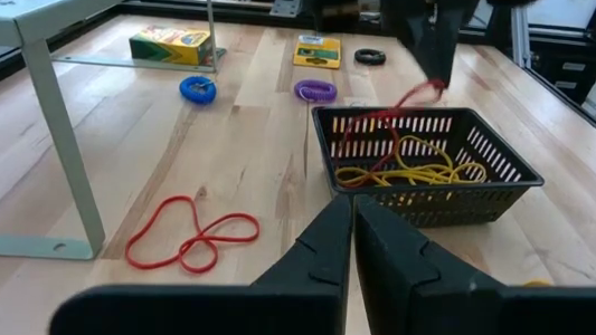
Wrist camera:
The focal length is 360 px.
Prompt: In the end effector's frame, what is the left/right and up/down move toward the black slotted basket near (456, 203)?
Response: right by 3.5 inches, then down by 3.0 inches

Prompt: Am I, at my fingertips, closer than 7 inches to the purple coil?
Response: no

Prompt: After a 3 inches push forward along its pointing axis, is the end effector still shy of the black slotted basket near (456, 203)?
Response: yes

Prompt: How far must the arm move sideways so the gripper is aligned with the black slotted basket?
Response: right by 3.5 inches

